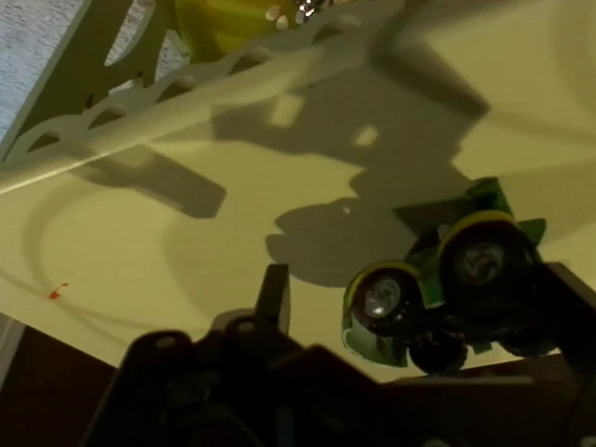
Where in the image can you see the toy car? [431, 283]
